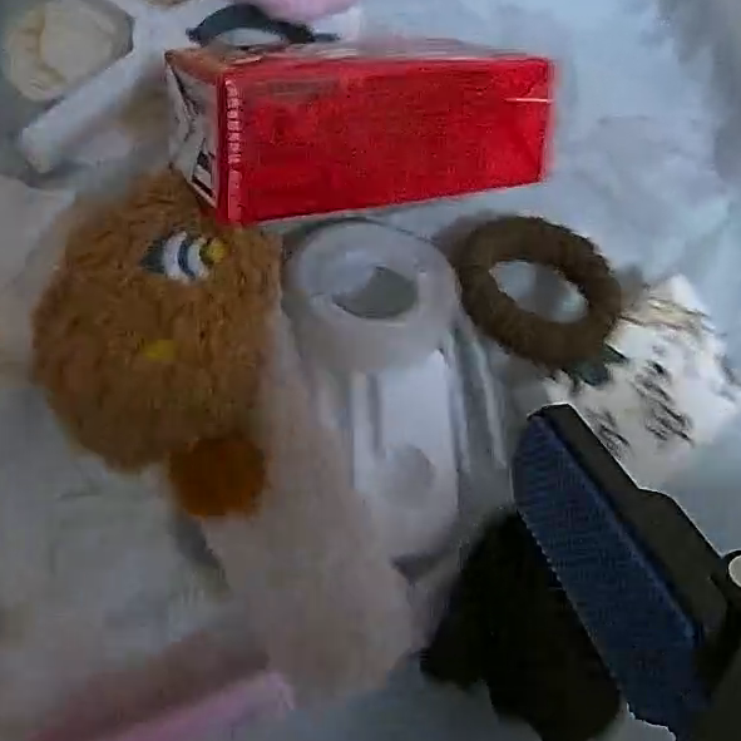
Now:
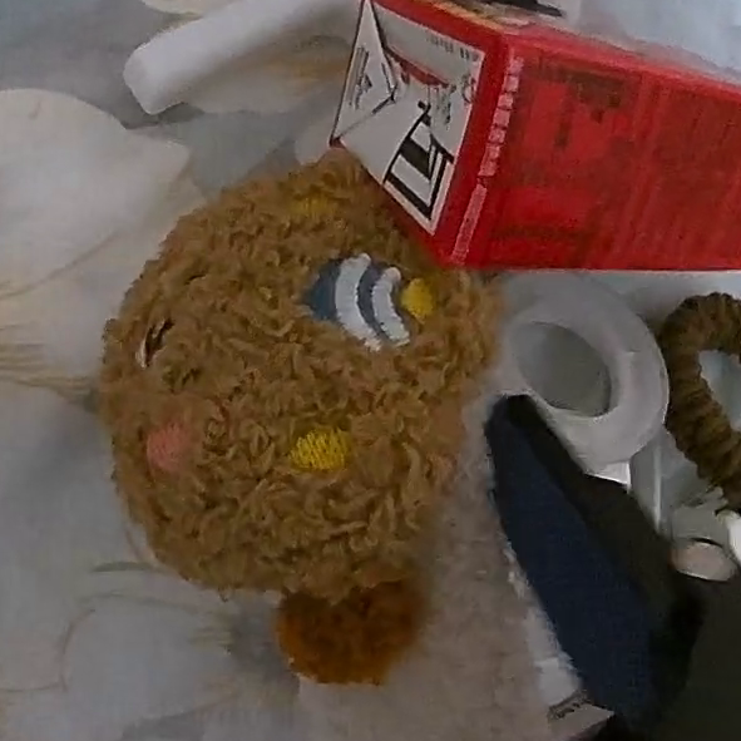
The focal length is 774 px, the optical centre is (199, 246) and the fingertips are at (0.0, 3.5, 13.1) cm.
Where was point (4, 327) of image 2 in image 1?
out of view
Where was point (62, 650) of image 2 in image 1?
[51, 565]
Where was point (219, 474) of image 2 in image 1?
[102, 381]
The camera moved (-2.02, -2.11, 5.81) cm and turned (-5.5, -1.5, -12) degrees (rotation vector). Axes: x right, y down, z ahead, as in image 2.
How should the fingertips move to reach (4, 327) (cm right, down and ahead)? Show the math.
Match in image 1: out of view, so can't triangulate
Estimated depth: about 13.5 cm
Right of the camera = (x - centre x) * depth / focal length = (4 - 199) * 13.5 / 774 = -3.4 cm
Down from the camera = (y - centre y) * depth / focal length = (327 - 246) * 13.5 / 774 = 1.4 cm
From the fingertips = (right, down, depth) - fingertips = (-3.4, 1.4, 13.5) - (0.0, 3.5, 13.1) = (-3.4, -2.1, 0.4) cm
Between the fingers? no
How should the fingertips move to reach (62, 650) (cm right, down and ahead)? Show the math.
Match in image 1: (51, 565)
Lens distortion: too large to triangulate
Estimated depth: about 12.0 cm
Right of the camera: about -2.4 cm
Down from the camera: about 7.0 cm
From the fingertips = (right, down, depth) - fingertips = (-2.4, 7.0, 12.0) - (0.0, 3.5, 13.1) = (-2.4, 3.5, -1.1) cm
Between the fingers? no
